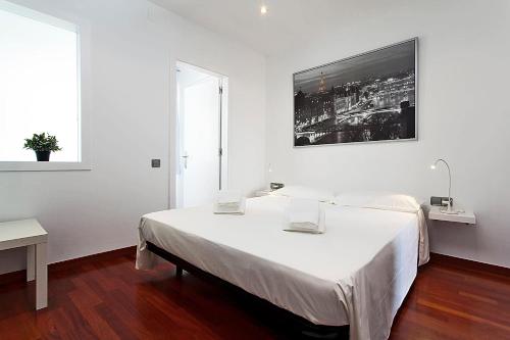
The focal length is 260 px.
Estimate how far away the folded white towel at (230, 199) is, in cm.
236.9
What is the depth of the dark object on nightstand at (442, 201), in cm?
267.6
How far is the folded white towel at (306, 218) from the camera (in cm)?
178.3
